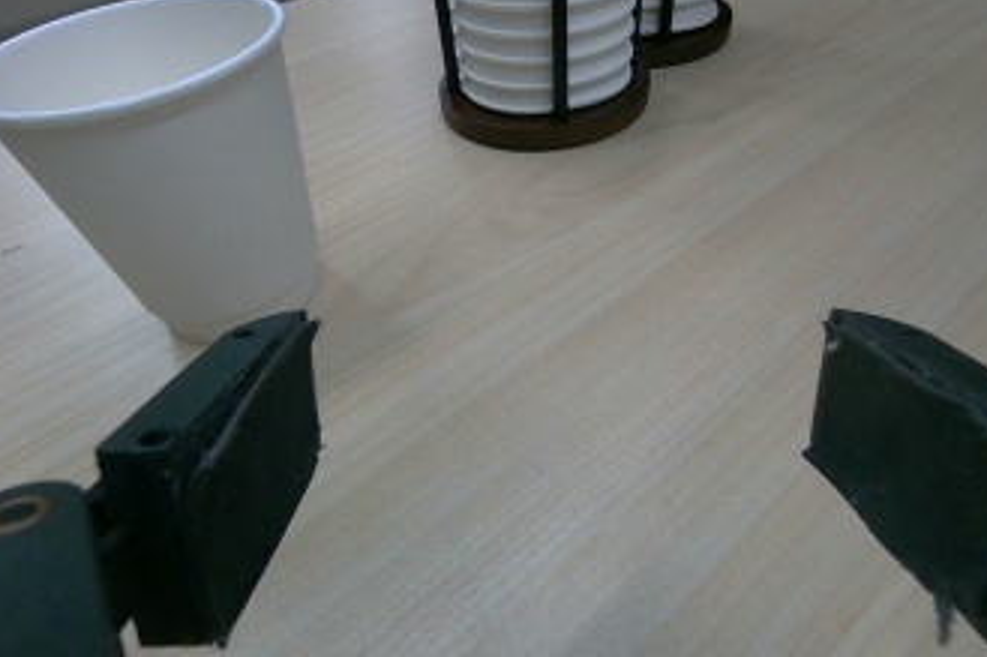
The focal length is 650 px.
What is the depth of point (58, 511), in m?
0.06
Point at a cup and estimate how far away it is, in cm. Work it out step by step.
Location: (157, 49)
Edges: (111, 8), (156, 314)
Size in pixels = sqrt((156 - 111)**2 + (314 - 8)**2) = 309 px
Real size ~ 10.1 cm
Depth = focal length * real size / size in pixels = 650 * 10.1 / 309 = 21.2 cm
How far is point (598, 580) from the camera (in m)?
0.15
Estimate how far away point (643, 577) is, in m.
0.15
